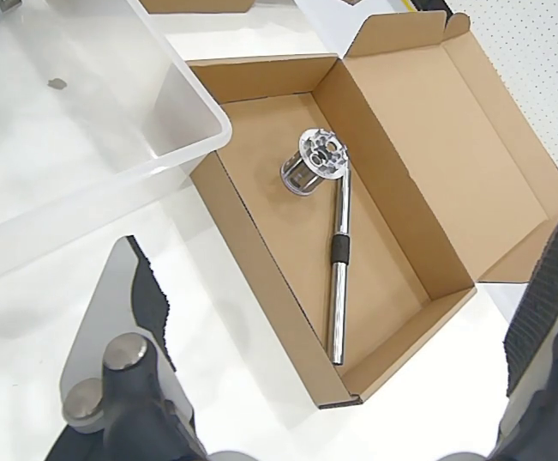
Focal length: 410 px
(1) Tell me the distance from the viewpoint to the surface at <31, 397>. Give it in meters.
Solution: About 0.292 m.
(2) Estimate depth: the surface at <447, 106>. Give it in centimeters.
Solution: About 49.2 cm.
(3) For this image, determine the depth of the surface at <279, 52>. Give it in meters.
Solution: About 0.532 m.
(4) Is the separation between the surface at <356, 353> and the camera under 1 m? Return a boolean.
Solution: True
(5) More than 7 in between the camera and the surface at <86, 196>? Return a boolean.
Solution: True
